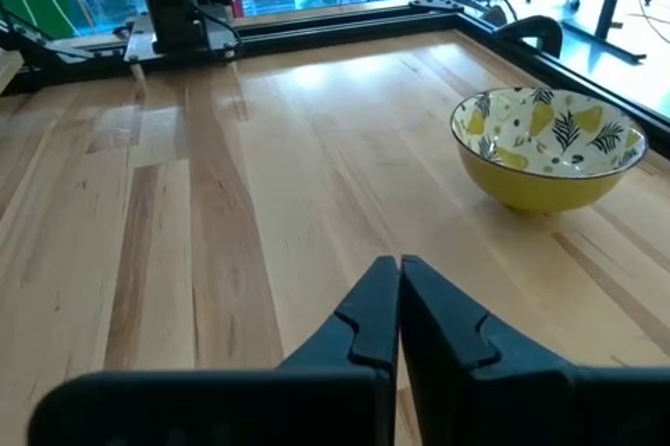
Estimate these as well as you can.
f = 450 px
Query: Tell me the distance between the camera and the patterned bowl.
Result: 0.339 m
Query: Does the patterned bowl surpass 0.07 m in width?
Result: Yes
